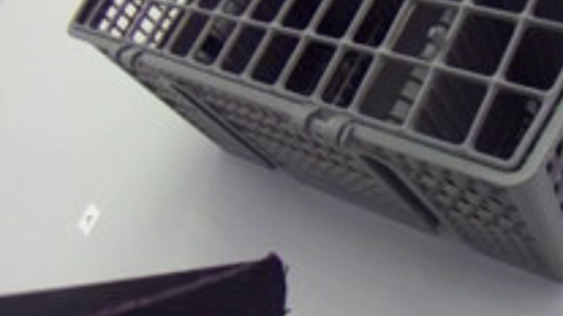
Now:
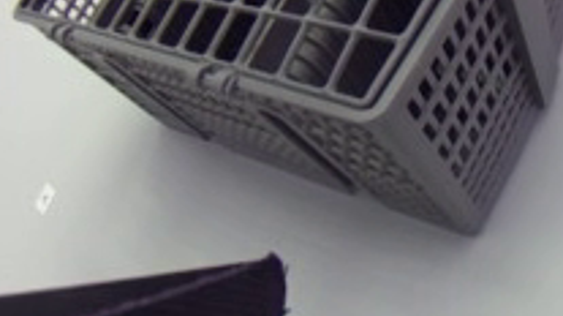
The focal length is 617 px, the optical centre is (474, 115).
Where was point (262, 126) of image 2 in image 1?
[356, 168]
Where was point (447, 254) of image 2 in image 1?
[538, 300]
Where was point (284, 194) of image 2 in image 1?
[357, 229]
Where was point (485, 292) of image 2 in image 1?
out of view
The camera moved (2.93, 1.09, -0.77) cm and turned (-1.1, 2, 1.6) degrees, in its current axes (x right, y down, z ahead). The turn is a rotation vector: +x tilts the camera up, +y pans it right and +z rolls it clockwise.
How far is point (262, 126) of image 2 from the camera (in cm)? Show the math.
Same point in image 1: (356, 168)
Lens distortion: too large to triangulate
Depth ≈ 21.8 cm
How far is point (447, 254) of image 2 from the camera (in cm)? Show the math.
Same point in image 1: (538, 300)
Lens distortion: too large to triangulate
Depth ≈ 25.4 cm
